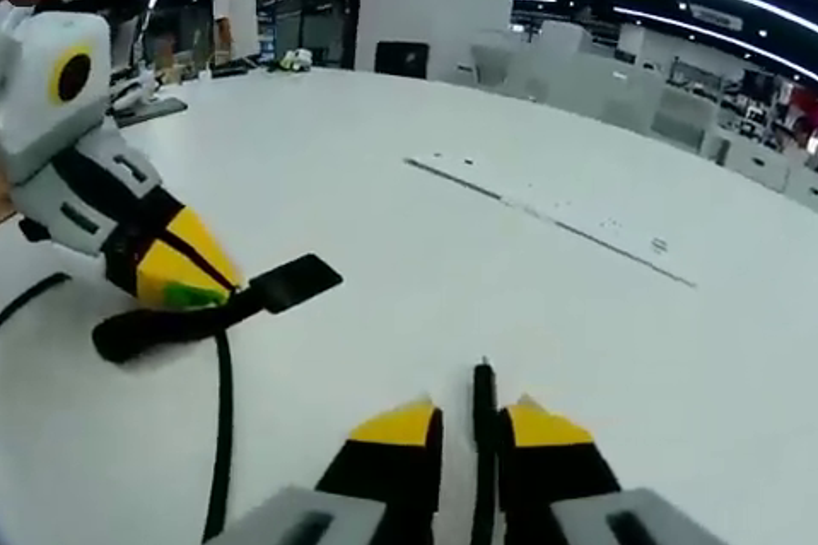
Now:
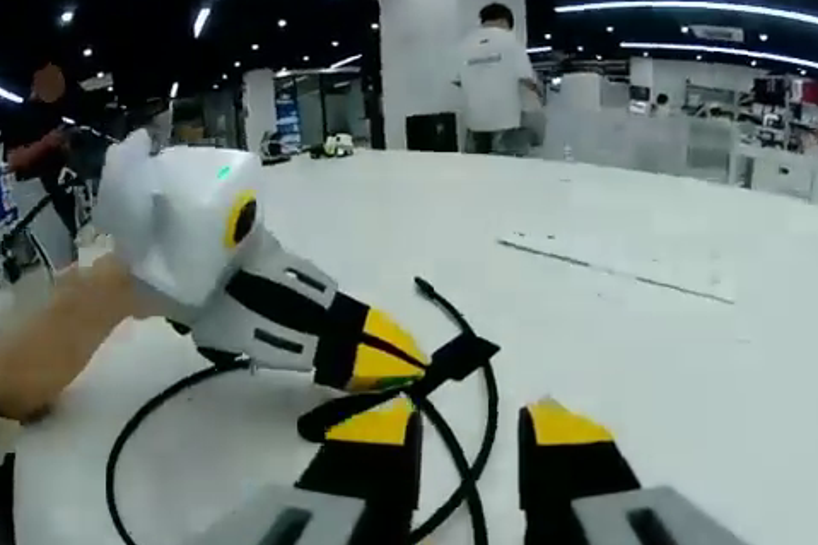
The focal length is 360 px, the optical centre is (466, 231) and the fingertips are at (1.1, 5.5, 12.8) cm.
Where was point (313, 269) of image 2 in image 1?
[143, 160]
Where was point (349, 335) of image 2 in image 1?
[150, 229]
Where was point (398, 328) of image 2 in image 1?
[211, 237]
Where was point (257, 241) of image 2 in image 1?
[98, 124]
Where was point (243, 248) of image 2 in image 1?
[75, 119]
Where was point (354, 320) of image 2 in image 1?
[161, 215]
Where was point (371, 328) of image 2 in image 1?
[177, 228]
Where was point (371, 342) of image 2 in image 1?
[172, 242]
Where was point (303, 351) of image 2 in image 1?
[96, 232]
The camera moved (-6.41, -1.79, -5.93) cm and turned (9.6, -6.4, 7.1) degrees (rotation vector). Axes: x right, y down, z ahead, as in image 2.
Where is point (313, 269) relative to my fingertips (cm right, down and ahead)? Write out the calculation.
Same point in image 1: (143, 160)
Lens distortion: too large to triangulate
Depth by eye ~ 19.8 cm
Right of the camera ~ -9.0 cm
Down from the camera ~ 2.2 cm
From the fingertips = (right, down, depth) - fingertips = (-9.0, 2.2, 19.8) - (1.1, 5.5, 12.8) = (-10.1, -3.3, 7.0) cm
Would closing now pinch that exact spot? no
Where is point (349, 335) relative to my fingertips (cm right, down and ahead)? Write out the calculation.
Same point in image 1: (150, 229)
Lens distortion: too large to triangulate
Depth by eye ~ 18.2 cm
Right of the camera ~ -6.3 cm
Down from the camera ~ 5.7 cm
From the fingertips = (right, down, depth) - fingertips = (-6.3, 5.7, 18.2) - (1.1, 5.5, 12.8) = (-7.4, 0.2, 5.4) cm
Would closing now pinch that exact spot? no
